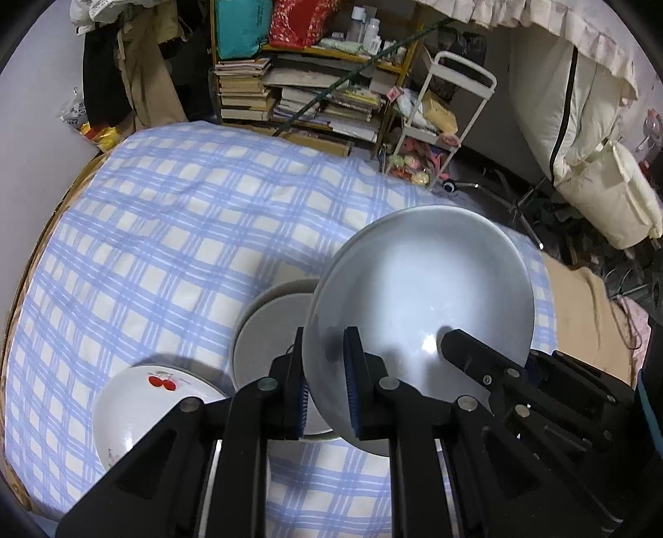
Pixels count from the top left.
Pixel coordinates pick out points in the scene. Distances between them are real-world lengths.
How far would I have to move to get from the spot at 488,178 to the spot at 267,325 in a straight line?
135.5 centimetres
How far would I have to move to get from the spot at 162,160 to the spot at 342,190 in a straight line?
29.3 centimetres
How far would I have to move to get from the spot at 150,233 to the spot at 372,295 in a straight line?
28.6 centimetres
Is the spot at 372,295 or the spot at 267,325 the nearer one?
The spot at 372,295
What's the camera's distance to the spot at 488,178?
108.3 centimetres
